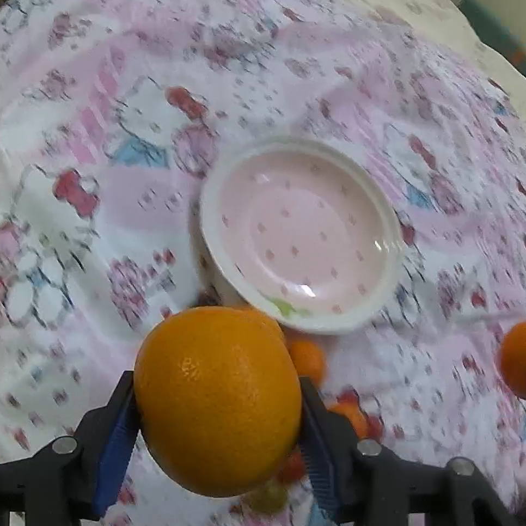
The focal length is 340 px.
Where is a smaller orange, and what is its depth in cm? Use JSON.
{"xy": [309, 356], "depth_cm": 23.7}
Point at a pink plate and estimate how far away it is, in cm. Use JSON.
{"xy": [299, 228], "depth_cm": 31.0}
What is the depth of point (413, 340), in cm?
29.4
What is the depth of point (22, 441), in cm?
19.0
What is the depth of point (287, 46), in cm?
37.2
